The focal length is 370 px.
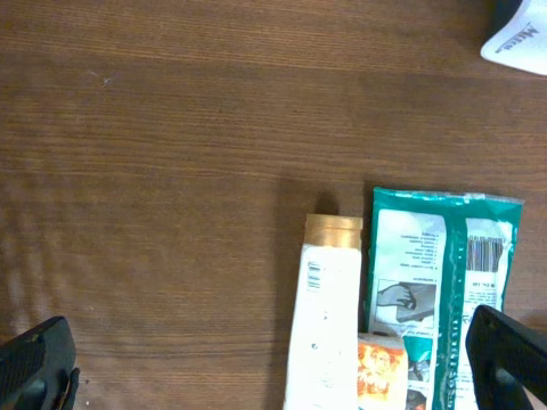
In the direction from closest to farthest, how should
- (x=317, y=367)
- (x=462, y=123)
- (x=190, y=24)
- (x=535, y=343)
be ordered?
(x=535, y=343) → (x=317, y=367) → (x=190, y=24) → (x=462, y=123)

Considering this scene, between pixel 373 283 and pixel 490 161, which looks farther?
pixel 490 161

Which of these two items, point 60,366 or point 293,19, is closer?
point 60,366

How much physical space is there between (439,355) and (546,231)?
0.165m

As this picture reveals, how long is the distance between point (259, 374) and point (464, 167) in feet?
0.895

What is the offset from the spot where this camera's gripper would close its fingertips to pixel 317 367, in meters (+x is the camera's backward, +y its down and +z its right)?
(-0.211, 0.100, 0.040)

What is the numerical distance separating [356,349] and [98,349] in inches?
8.83

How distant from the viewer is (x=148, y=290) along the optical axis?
326 millimetres

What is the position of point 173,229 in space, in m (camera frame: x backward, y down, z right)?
(-0.329, 0.022, -0.089)

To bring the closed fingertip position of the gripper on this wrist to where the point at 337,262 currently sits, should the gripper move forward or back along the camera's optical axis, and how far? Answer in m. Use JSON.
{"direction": "forward", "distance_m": 0.201}

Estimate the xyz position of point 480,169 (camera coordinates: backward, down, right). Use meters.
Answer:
(-0.358, -0.034, 0.198)

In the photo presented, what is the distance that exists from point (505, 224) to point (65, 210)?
0.398 meters

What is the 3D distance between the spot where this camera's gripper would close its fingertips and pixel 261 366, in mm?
267

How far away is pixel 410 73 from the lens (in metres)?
0.351

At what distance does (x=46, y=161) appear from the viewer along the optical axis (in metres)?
0.318

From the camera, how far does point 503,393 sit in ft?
0.236

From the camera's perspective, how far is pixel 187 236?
1.083ft

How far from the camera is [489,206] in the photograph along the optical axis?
34.6 centimetres

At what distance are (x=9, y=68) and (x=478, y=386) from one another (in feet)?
1.298

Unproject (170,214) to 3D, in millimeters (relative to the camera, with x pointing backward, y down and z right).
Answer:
(-329, 9, -92)

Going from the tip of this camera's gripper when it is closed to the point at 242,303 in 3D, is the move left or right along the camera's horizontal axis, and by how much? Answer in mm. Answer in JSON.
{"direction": "left", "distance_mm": 25}

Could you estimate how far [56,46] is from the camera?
319mm

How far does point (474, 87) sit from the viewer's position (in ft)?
1.172

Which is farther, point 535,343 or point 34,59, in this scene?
point 34,59

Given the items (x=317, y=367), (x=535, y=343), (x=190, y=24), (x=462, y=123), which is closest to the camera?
(x=535, y=343)

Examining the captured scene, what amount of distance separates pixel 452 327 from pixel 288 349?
0.891 feet

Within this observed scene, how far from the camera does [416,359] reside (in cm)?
32.9
